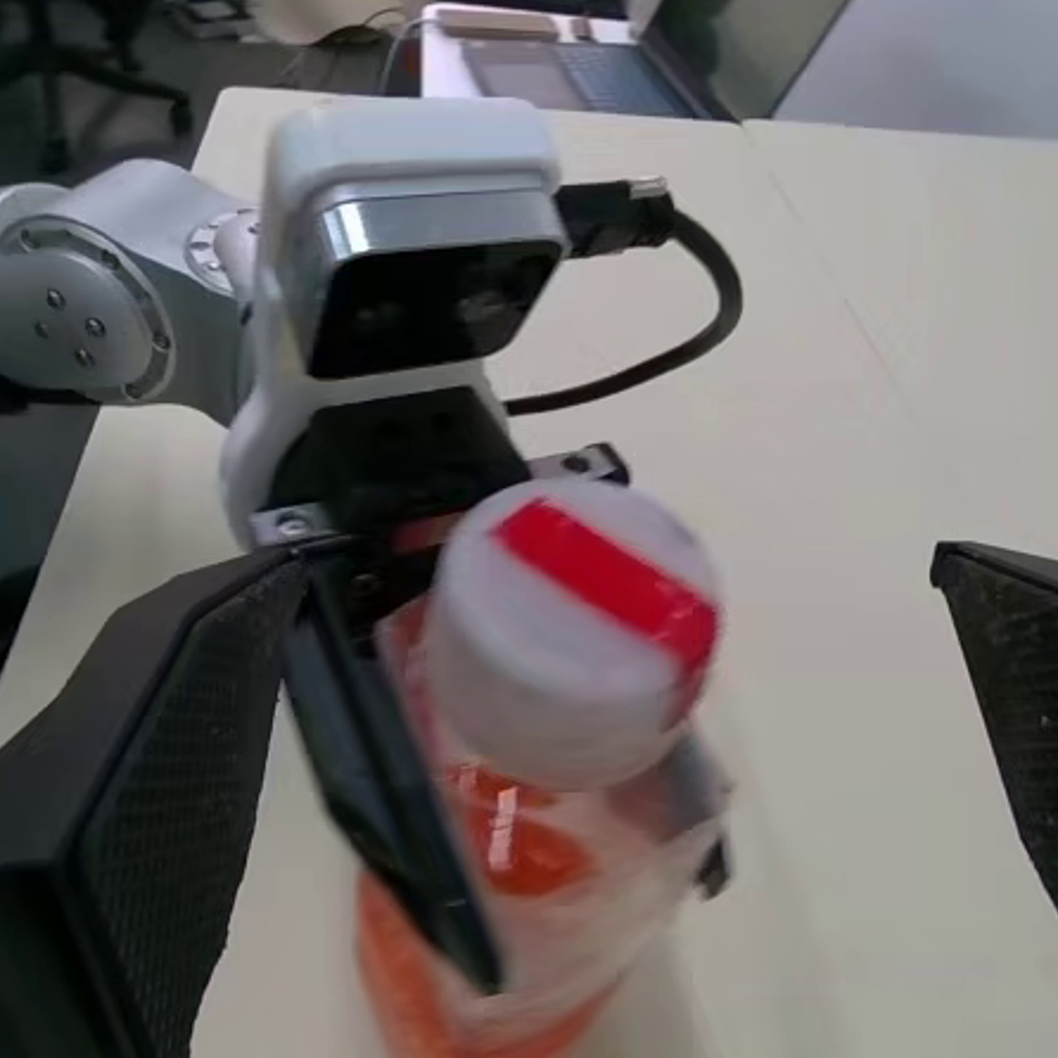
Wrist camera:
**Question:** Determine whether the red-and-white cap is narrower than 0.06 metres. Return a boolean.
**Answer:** true

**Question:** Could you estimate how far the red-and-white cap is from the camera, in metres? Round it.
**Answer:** 0.12 metres

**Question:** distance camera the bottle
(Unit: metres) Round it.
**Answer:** 0.11 metres

